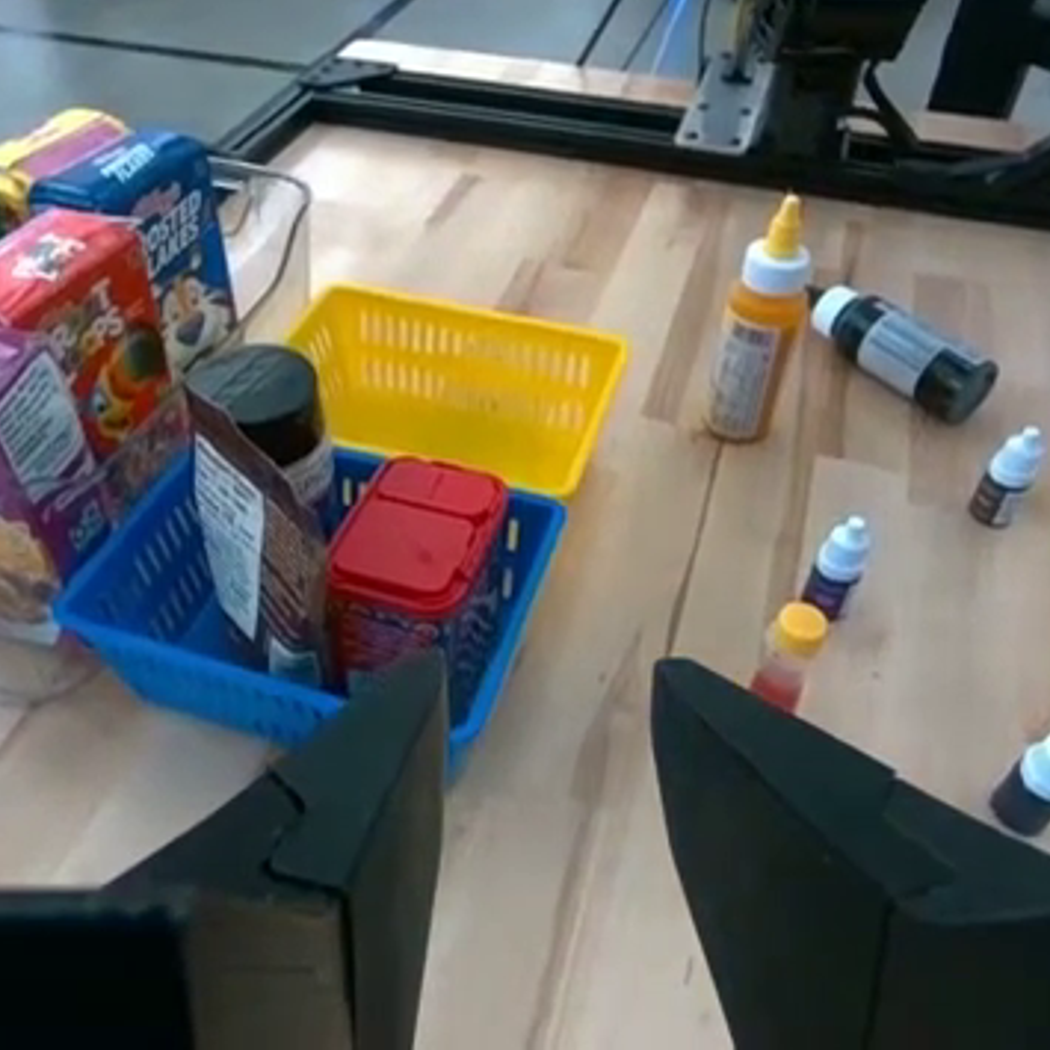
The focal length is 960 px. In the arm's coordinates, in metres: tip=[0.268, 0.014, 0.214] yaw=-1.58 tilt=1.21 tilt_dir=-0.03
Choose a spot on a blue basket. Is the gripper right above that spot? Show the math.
Blue basket: at (137, 604)
Where the gripper would land: below the picture
Error right in the picture ≈ -0.122 m
Error up in the picture ≈ 0.177 m
Picture right, in the arm's axes = (cos(yaw), sin(yaw)) = (cos(-1.58), sin(-1.58)) = (-0.009, -1.000)
Picture up, in the arm's axes = (-sin(yaw), cos(yaw)) = (1.000, -0.009)
Move = error right · picture right + error up · picture up = -0.122 · (-0.009, -1.000) + 0.177 · (1.000, -0.009) = (0.178, 0.120) m
Goal = tip + move = (0.268, 0.014) + (0.178, 0.120) = (0.446, 0.134) m
Distance to move = √(0.178² + 0.120²) = 0.215 m
Lined up (within 0.02 m)? 0.215 ≥ 0.02, so no
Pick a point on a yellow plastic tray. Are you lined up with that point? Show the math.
Yellow plastic tray: at (465, 385)
Where the gripper would land: below the picture
Error right in the picture ≈ 0.000 m
Error up in the picture ≈ 0.333 m
Picture right, in the arm's axes = (cos(yaw), sin(yaw)) = (cos(-1.58), sin(-1.58)) = (-0.009, -1.000)
Picture up, in the arm's axes = (-sin(yaw), cos(yaw)) = (1.000, -0.009)
Move = error right · picture right + error up · picture up = 0.000 · (-0.009, -1.000) + 0.333 · (1.000, -0.009) = (0.333, -0.003) m
Goal = tip + move = (0.268, 0.014) + (0.333, -0.003) = (0.601, 0.011) m
Distance to move = √(0.333² + (-0.003)²) = 0.333 m
Lined up (within 0.02 m)? 0.333 ≥ 0.02, so no
